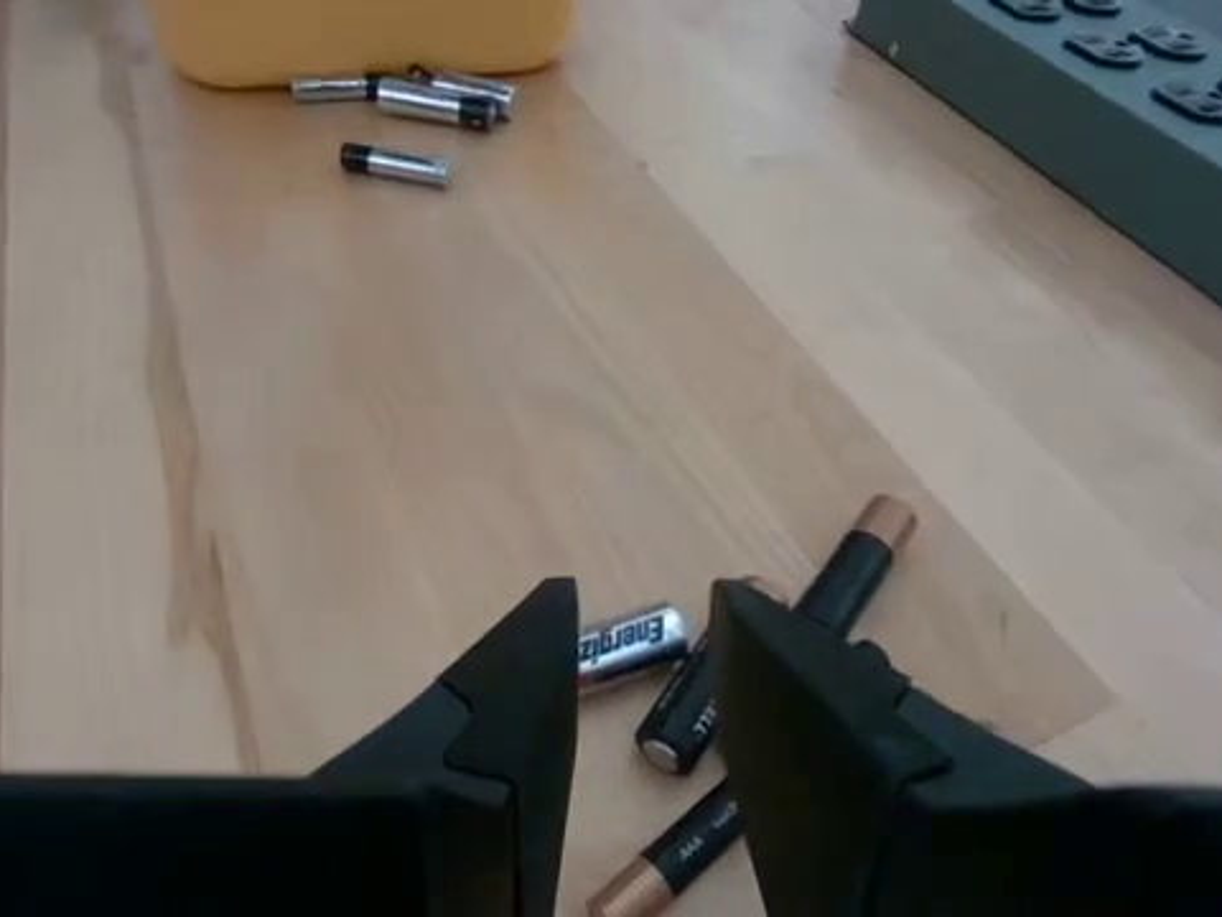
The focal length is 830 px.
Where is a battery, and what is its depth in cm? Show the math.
Position in the image: (408, 100)
Edge pixels: (378, 93), (495, 116)
Span in the image = √((495 − 378)² + (116 − 93)²) = 119 px
Physical span ≈ 5.1 cm
Distance = focal length × physical span / span in the image = 830 × 5.1 / 119 = 35.6 cm
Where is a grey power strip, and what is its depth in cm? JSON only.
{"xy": [1213, 154], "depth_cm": 30.5}
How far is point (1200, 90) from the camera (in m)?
0.336
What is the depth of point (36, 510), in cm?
20.2
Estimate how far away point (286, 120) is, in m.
0.339
